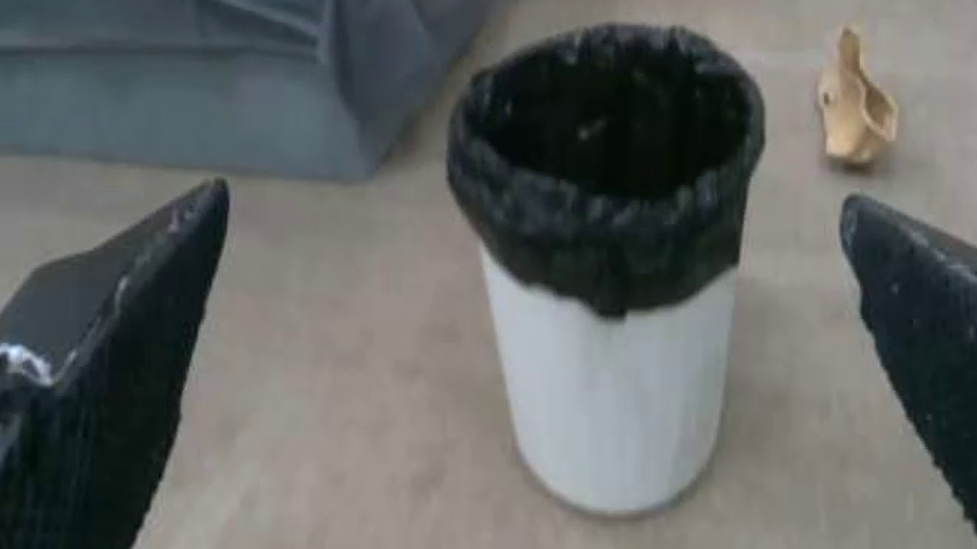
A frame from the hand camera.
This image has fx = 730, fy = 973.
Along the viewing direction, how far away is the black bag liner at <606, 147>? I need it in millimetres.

694 mm

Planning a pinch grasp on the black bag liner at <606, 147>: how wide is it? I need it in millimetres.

220 mm

